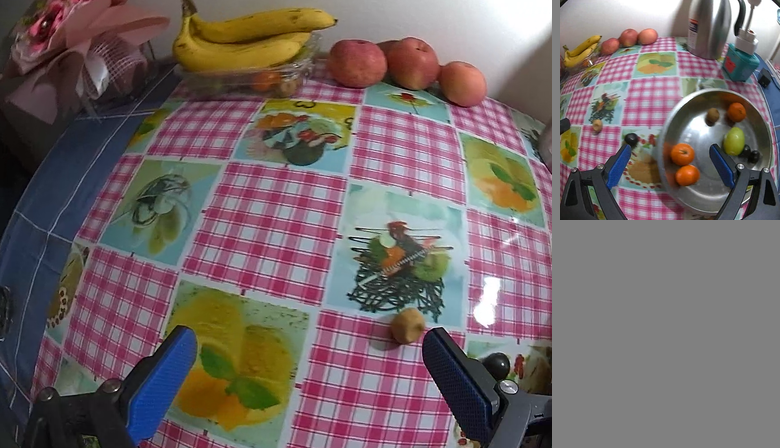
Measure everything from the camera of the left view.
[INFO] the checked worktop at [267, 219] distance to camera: 9.4 in
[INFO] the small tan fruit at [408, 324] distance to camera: 6.3 in
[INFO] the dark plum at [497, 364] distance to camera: 5.2 in
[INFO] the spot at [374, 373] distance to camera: 6.5 in
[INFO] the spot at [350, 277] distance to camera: 8.0 in
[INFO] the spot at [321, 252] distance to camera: 8.6 in
